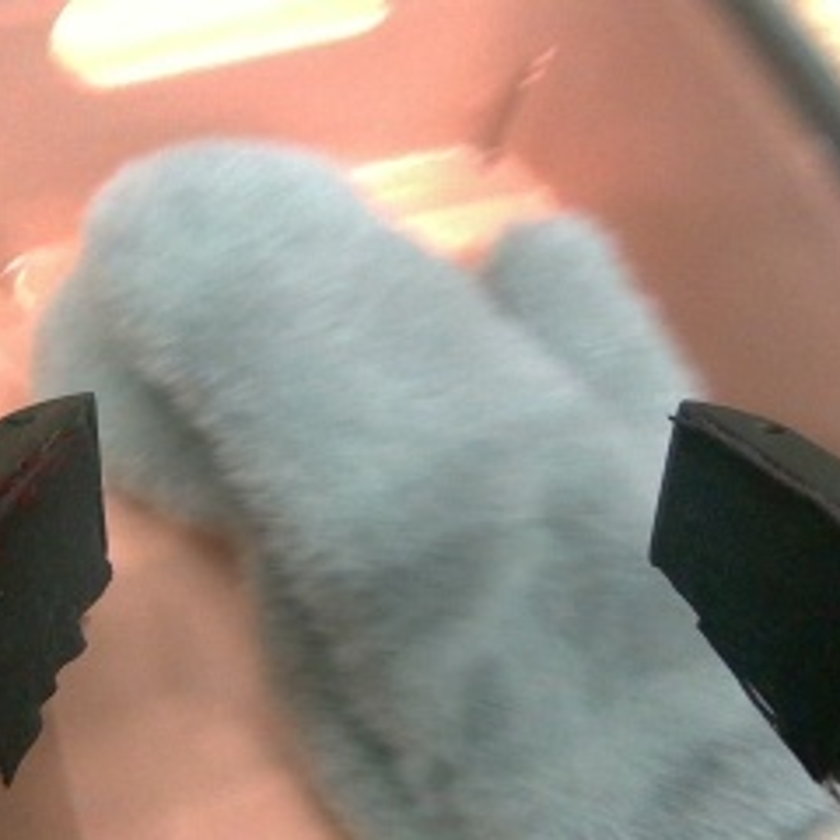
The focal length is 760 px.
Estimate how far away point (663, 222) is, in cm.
18.8
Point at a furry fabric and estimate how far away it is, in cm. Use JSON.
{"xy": [390, 414], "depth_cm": 14.2}
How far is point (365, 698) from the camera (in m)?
0.143
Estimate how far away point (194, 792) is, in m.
0.166
